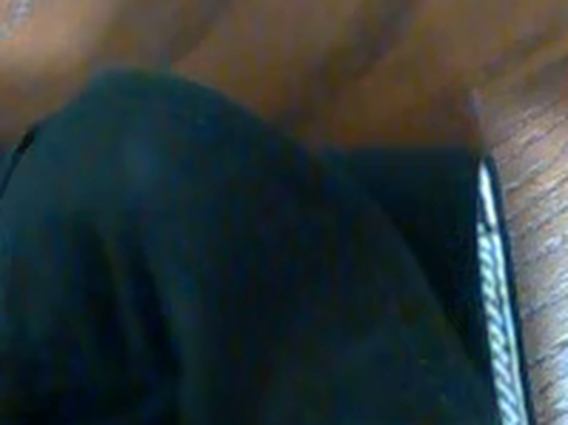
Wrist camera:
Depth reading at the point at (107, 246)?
approximately 15.7 cm
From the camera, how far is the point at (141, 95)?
approximately 15.5 cm
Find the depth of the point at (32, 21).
approximately 16.8 cm
